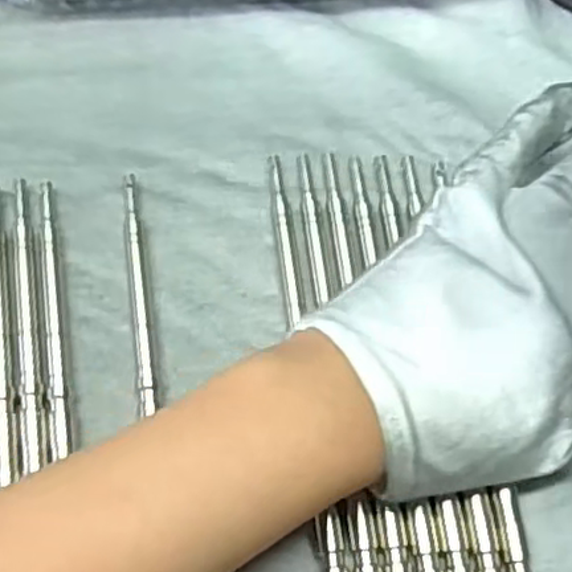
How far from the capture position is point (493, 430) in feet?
0.812

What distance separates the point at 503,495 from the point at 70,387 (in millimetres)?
155

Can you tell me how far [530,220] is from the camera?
27.9 cm

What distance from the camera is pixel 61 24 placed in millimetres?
363

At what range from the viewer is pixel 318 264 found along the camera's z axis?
1.024 ft

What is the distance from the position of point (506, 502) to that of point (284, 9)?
0.223m

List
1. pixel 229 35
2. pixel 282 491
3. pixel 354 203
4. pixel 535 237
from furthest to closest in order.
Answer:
1. pixel 229 35
2. pixel 354 203
3. pixel 535 237
4. pixel 282 491

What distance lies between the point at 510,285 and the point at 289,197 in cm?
10.1

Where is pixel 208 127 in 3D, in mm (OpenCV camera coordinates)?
(-31, -62, 342)

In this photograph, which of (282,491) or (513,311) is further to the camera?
(513,311)

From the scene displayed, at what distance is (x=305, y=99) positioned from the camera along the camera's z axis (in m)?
0.347

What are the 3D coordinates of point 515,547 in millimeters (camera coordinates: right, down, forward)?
(76, 87, 267)

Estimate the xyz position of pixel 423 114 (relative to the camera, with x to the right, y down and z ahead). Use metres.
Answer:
(0.054, -0.066, 0.338)

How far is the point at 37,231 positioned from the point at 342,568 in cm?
16.8

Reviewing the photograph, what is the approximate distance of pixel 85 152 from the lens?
336mm

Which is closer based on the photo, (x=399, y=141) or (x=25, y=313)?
(x=25, y=313)

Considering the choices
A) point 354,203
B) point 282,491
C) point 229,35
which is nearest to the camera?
point 282,491

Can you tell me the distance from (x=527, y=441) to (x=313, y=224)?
117mm

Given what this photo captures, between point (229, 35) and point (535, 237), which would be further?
point (229, 35)

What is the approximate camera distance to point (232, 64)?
0.355m

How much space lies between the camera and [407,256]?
0.280 metres

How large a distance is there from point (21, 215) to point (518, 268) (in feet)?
0.602

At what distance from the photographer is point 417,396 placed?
244 millimetres
